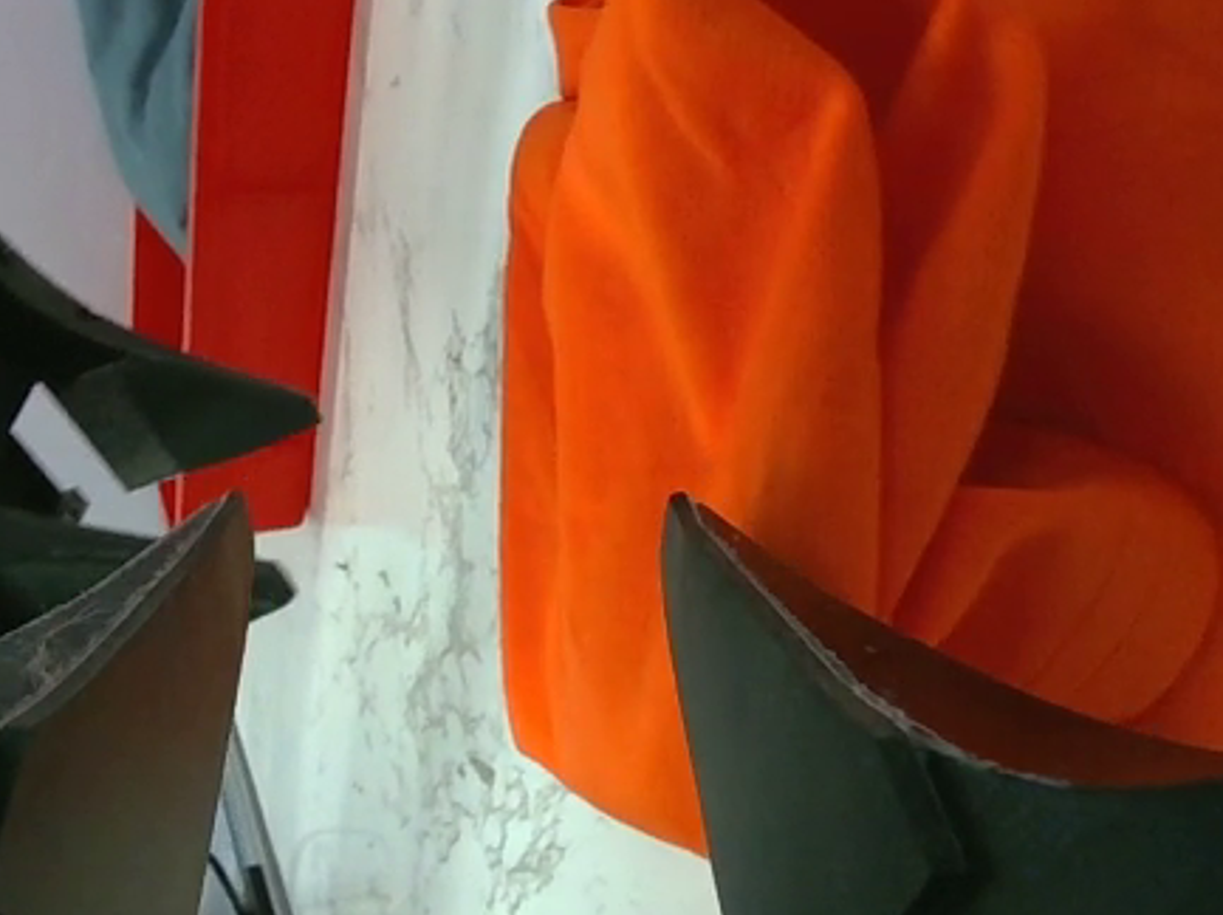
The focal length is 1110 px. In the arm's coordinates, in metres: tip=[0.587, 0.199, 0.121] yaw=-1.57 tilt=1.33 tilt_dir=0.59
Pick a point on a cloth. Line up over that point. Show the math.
Cloth: at (905, 261)
Going straight down, the gripper lands at: (1011, 505)
Error right in the picture ≈ 0.031 m (as if seen from straight overhead; perspective puts the point's pixel left of the landing spot)
Error up in the picture ≈ 0.034 m
Picture right, in the arm's axes = (cos(yaw), sin(yaw)) = (cos(-1.57), sin(-1.57)) = (0.001, -1.000)
Picture up, in the arm's axes = (-sin(yaw), cos(yaw)) = (1.000, 0.001)
Move = error right * picture right + error up * picture up = 0.031 * (0.001, -1.000) + 0.034 * (1.000, 0.001) = (0.034, -0.031) m
Target = tip + move = (0.587, 0.199) + (0.034, -0.031) = (0.621, 0.168) m
Distance to move = sqrt(0.034^2 + (-0.031)^2) = 0.046 m
Already lined up (within 0.02 m)? 0.046 >= 0.02, so no
